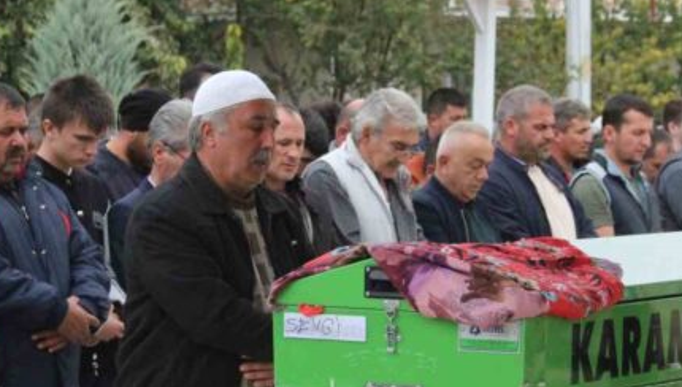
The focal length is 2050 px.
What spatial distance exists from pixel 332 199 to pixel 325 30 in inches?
811

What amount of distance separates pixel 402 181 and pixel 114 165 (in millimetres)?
1351

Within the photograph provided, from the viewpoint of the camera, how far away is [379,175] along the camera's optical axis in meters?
9.04

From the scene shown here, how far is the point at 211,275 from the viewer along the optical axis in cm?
609

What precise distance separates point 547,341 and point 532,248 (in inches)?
16.9

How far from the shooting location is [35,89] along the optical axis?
2459 cm

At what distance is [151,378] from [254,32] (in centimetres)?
2634

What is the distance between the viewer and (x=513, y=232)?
960 centimetres

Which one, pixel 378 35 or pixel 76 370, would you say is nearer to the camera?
pixel 76 370

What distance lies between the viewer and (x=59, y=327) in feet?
24.9

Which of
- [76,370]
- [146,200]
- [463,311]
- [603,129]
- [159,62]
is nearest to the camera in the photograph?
[463,311]

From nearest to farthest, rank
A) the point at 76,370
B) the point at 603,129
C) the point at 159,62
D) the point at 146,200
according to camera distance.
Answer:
the point at 146,200 < the point at 76,370 < the point at 603,129 < the point at 159,62

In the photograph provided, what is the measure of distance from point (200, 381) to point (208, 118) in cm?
80

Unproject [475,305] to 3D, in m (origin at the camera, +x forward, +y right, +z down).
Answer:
(4.99, 0.33, 0.27)

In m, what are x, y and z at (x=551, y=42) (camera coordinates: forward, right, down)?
(27.10, 2.76, -1.99)

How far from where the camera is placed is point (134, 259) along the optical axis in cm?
621

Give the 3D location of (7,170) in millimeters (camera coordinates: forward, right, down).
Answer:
(7770, -1265, -87)

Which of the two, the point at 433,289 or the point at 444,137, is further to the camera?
the point at 444,137

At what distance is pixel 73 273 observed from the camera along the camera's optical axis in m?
8.02

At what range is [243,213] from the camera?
6317mm

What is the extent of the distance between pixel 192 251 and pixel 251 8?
26.3m

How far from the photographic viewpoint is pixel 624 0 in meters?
32.7

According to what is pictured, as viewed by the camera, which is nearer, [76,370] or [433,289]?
[433,289]
